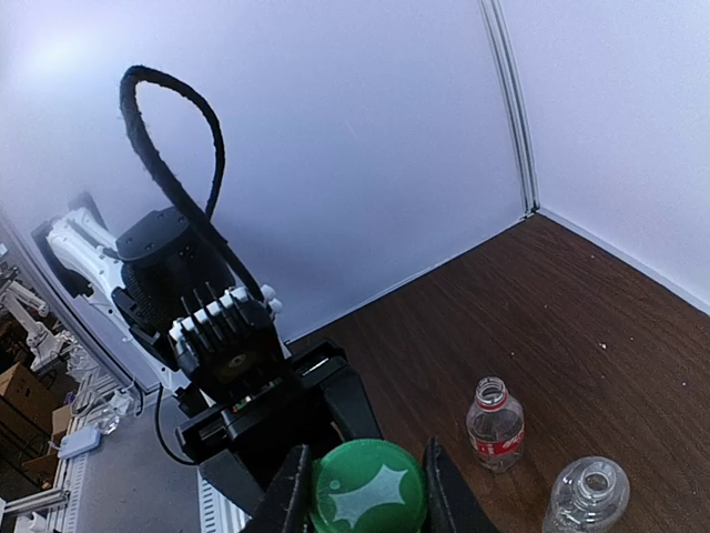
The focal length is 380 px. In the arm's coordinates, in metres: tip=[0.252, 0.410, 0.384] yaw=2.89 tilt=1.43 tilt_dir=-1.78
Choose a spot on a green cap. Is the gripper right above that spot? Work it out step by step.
Green cap: pixel (368, 498)
Where the gripper would land: (366, 465)
Error right in the image ≈ 0.004 m
Error up in the image ≈ -0.015 m
Image right, in the arm's axes = (cos(yaw), sin(yaw)) = (cos(2.89), sin(2.89)) = (-0.969, 0.249)
Image up, in the arm's axes = (-sin(yaw), cos(yaw)) = (-0.249, -0.969)
Move = error right × image right + error up × image up = 0.004 × (-0.969, 0.249) + (-0.015) × (-0.249, -0.969) = (0.000, 0.016) m
New position = tip + move = (0.252, 0.410) + (0.000, 0.016) = (0.252, 0.426) m
Distance to move = √(0.000² + 0.016²) = 0.016 m
Lined up (within 0.02 m)? 0.016 < 0.02, so yes
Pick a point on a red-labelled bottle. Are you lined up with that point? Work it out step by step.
Red-labelled bottle: pixel (495, 424)
Where the gripper would land: (366, 465)
Error right in the image ≈ 0.053 m
Error up in the image ≈ 0.149 m
Image right, in the arm's axes = (cos(yaw), sin(yaw)) = (cos(2.89), sin(2.89)) = (-0.969, 0.249)
Image up, in the arm's axes = (-sin(yaw), cos(yaw)) = (-0.249, -0.969)
Move = error right × image right + error up × image up = 0.053 × (-0.969, 0.249) + 0.149 × (-0.249, -0.969) = (-0.088, -0.131) m
New position = tip + move = (0.252, 0.410) + (-0.088, -0.131) = (0.164, 0.279) m
Distance to move = √((-0.088)² + (-0.131)²) = 0.158 m
Lined up (within 0.02 m)? 0.158 ≥ 0.02, so no
